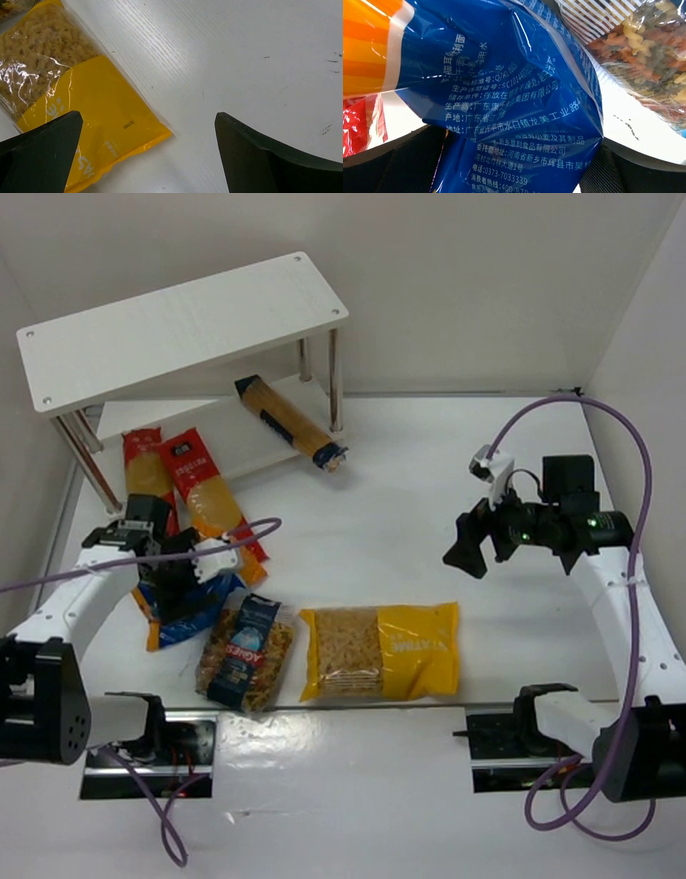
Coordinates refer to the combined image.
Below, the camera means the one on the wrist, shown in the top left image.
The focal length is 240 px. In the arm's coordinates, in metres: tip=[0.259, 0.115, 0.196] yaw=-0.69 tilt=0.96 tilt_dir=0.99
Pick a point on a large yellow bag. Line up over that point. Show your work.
Large yellow bag: at (73, 94)
Going straight down, the gripper lands at: (173, 111)
Offset right in the picture: about -0.122 m
Offset up in the picture: about 0.022 m
Picture right, in the arm's axes = (cos(yaw), sin(yaw)) = (cos(-0.69), sin(-0.69)) = (0.771, -0.637)
Picture up, in the arm's axes = (-sin(yaw), cos(yaw)) = (0.637, 0.771)
Move = offset right * picture right + offset up * picture up = -0.122 * (0.771, -0.637) + 0.022 * (0.637, 0.771) = (-0.080, 0.095) m
Goal = tip + move = (0.259, 0.115) + (-0.080, 0.095) = (0.179, 0.210) m
Distance to move = sqrt((-0.080)^2 + 0.095^2) = 0.124 m
Lined up before the move (within 0.02 m)? 0.124 >= 0.02, so no
